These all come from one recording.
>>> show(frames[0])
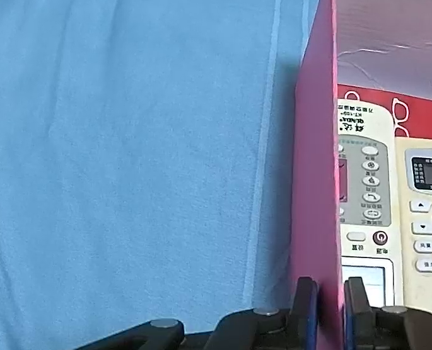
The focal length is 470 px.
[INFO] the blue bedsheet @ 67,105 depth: 29.9 centimetres.
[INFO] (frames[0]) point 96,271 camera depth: 24.4 centimetres.
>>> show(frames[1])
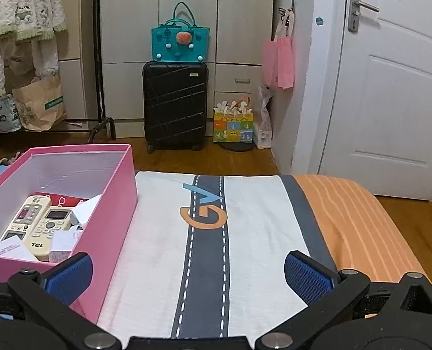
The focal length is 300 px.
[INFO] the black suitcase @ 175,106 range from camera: 166.0 centimetres.
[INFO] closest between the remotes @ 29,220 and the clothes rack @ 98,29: The remotes.
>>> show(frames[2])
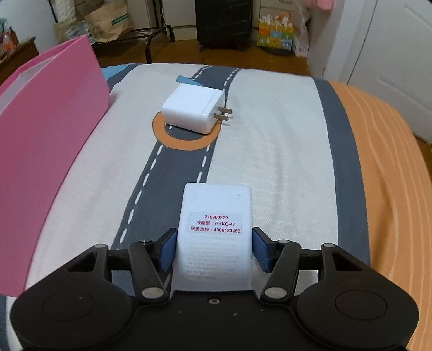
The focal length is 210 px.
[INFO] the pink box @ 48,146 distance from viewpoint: 15.5 centimetres.
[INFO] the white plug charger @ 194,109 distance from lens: 19.3 centimetres.
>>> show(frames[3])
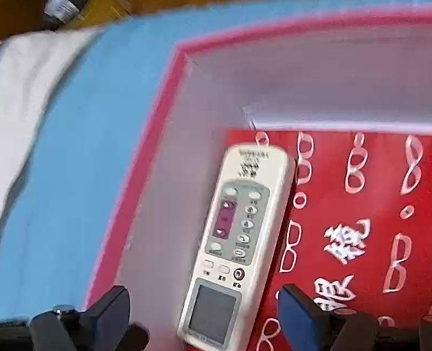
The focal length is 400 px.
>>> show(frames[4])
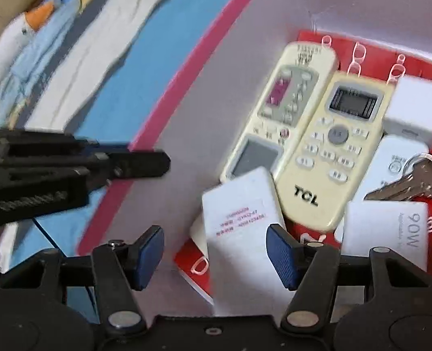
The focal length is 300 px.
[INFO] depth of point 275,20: 23.9 centimetres.
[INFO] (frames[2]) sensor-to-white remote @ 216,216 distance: 12.7 centimetres.
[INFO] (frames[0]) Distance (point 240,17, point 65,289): 23.8 centimetres.
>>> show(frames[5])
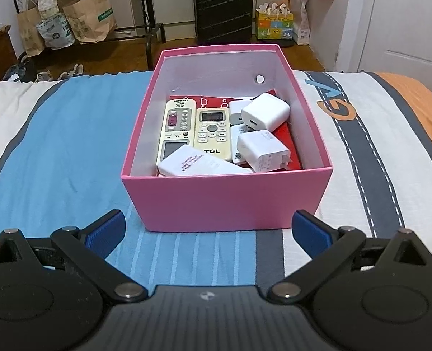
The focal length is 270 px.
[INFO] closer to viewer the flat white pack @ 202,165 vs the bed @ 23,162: The flat white pack.
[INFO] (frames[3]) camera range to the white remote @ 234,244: 26.6 centimetres.
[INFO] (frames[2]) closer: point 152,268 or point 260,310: Point 260,310.
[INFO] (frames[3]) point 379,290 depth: 20.5 centimetres.
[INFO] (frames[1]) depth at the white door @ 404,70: 116.8 centimetres.
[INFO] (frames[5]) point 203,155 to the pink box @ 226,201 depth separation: 7.6 centimetres.
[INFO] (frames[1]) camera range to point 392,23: 107.0 centimetres.
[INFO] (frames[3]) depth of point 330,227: 23.9 centimetres.
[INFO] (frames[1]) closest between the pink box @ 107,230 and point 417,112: The pink box @ 107,230.
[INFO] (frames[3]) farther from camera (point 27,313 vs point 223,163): Point 27,313.
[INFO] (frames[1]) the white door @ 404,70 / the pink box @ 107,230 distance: 144.9 centimetres.
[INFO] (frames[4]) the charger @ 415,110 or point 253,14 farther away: Point 253,14.
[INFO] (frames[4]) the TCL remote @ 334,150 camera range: 20.0 centimetres.
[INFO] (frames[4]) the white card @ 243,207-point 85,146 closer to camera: Point 85,146.
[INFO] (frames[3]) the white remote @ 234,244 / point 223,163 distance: 6.1 centimetres.
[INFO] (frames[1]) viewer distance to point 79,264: 10.9 centimetres.
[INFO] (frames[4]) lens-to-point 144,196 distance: 21.4 centimetres.
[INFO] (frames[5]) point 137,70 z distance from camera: 144.1 centimetres.
